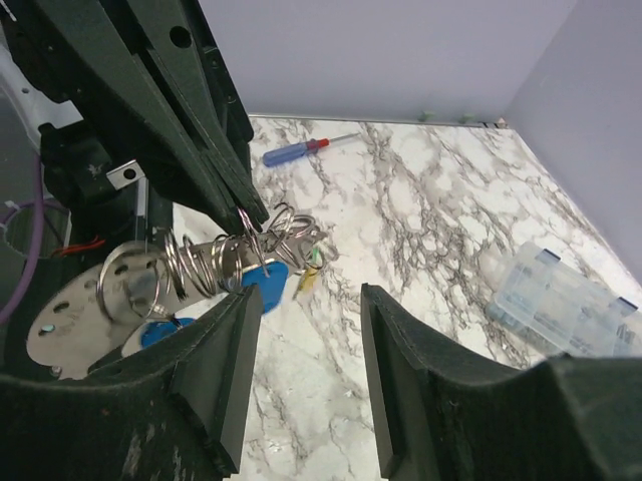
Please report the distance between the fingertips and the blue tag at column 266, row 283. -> roughly 1.8 cm
